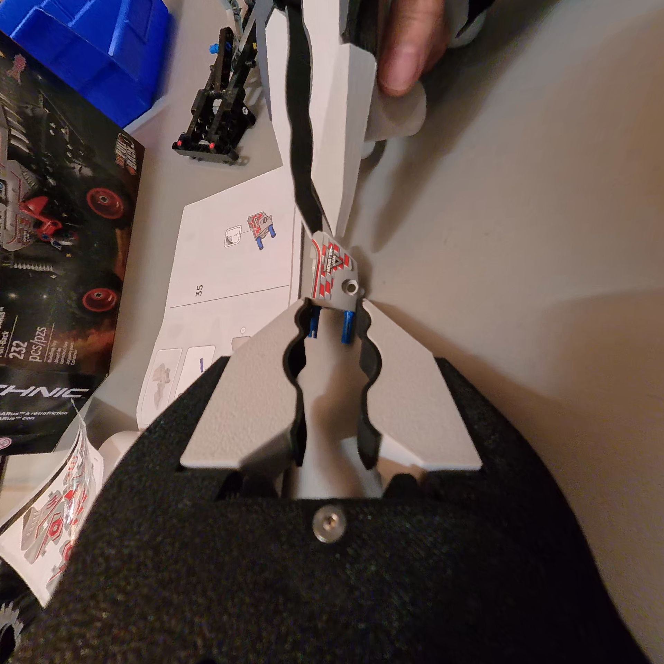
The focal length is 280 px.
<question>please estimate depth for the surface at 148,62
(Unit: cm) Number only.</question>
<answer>33.1</answer>
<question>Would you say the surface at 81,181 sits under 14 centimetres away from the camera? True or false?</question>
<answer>False.</answer>
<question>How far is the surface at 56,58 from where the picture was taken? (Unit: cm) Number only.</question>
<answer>28.0</answer>
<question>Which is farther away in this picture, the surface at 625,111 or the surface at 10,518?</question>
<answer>surface at 10,518</answer>
